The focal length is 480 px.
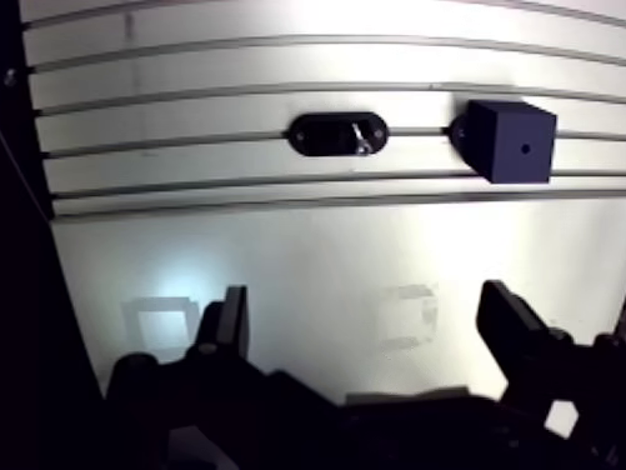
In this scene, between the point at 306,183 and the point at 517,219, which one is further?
the point at 517,219

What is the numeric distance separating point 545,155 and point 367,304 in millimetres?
277

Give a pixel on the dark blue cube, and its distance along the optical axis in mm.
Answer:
[514, 141], 449 mm

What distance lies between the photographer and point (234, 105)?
0.48 metres

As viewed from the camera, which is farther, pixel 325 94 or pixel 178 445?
pixel 178 445

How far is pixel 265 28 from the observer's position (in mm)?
446

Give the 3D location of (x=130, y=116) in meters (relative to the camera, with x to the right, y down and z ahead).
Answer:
(-0.191, -0.126, 0.469)

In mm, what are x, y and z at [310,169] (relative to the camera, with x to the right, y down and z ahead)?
(-3, -71, 515)

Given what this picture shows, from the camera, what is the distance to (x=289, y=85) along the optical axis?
0.48m

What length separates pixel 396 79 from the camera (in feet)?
1.58

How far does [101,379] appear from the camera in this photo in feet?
1.95

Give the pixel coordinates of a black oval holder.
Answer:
[316, 133]

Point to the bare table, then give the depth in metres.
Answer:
(253,250), 0.539 metres

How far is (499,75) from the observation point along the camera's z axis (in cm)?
48.7

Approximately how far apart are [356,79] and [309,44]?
61 millimetres

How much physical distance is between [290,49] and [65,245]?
33.6cm

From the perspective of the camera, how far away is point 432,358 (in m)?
0.64

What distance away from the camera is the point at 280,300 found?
0.57 m

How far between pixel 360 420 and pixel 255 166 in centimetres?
43.7

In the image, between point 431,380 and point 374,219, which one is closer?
point 374,219
